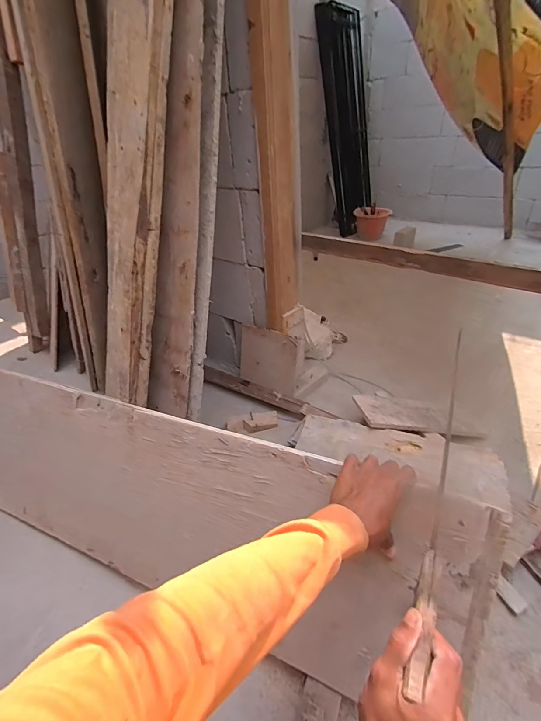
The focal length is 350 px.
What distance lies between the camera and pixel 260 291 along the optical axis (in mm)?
1046

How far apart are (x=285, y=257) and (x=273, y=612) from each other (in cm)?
81.2

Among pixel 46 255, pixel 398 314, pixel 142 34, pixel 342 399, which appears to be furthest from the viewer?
pixel 398 314

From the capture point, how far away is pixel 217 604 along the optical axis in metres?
0.287

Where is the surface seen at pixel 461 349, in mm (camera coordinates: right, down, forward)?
(734, -41, 1345)

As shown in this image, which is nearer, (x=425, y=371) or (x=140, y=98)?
(x=140, y=98)

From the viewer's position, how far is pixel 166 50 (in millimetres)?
578

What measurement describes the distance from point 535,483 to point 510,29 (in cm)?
163.5

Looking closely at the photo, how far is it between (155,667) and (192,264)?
2.109 feet

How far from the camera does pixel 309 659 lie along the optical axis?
524mm

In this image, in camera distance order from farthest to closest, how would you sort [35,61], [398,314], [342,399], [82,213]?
[398,314]
[342,399]
[82,213]
[35,61]

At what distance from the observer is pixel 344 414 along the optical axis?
1.027 metres

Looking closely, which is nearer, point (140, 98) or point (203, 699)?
point (203, 699)

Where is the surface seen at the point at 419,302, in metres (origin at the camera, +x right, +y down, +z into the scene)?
(0.744, -0.291, 1.744)

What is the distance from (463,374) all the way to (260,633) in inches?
43.30

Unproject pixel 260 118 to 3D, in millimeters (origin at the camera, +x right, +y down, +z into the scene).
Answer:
(-23, -530, 767)

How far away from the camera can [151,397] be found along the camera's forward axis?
934mm

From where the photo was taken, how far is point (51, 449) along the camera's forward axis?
77.0cm

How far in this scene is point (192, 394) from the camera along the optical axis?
2.748ft

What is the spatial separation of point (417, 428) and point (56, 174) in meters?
1.045

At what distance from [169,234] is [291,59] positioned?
1.454 ft

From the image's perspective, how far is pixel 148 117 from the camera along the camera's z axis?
600 mm

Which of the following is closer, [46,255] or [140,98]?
[140,98]
